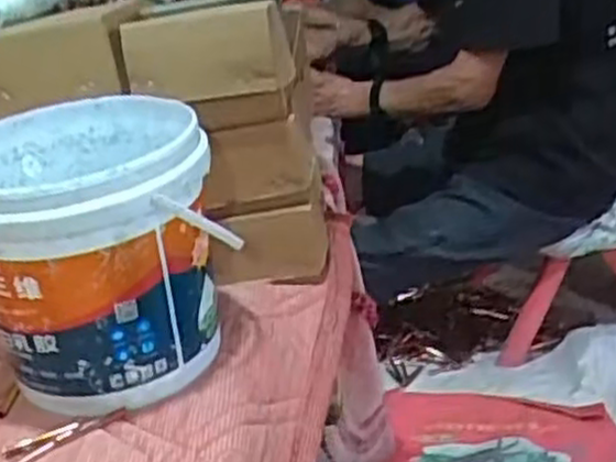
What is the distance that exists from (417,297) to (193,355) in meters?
1.02

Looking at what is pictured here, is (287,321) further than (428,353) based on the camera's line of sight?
No

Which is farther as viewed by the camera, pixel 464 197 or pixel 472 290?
pixel 472 290

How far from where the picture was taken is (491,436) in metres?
1.34

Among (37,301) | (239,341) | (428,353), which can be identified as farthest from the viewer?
(428,353)

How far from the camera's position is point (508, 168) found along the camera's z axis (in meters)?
1.38

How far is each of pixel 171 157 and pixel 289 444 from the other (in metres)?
0.25

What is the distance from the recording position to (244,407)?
0.64 metres

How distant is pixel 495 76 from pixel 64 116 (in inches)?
32.33

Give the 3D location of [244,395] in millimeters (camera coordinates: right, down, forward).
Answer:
(-49, 128, 652)

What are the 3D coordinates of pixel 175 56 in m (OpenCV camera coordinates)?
(-0.116, -0.151, 0.742)

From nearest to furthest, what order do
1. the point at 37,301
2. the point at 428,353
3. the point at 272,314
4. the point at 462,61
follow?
the point at 37,301
the point at 272,314
the point at 462,61
the point at 428,353

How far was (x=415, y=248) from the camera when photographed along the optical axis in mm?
1382

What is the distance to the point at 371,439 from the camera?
1.14m

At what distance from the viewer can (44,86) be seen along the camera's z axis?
80.3cm

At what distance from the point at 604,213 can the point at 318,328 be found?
82.3cm

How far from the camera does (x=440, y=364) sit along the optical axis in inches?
60.29

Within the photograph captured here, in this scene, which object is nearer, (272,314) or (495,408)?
(272,314)

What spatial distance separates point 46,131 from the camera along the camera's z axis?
2.353 feet

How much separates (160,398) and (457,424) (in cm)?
82.0

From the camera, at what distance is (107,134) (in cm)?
73.4

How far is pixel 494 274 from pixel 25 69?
1157mm

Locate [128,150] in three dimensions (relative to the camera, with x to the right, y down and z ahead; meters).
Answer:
(-0.159, -0.072, 0.748)
